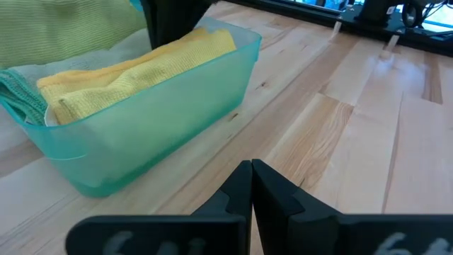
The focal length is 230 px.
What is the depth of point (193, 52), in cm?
18.1
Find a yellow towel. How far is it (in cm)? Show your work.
Position in the image: (134, 67)
Opposite edges: (48, 103), (234, 44)
Size in the image = sqrt((234 - 48)**2 + (103 - 44)**2) = 195 px
True size ~ 14.6 cm
Depth = focal length * true size / size in the image = 230 * 14.6 / 195 = 17.2 cm
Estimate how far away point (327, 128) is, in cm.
22.6
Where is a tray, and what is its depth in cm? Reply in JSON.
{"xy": [156, 120], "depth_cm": 14.7}
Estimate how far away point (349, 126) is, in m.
0.231
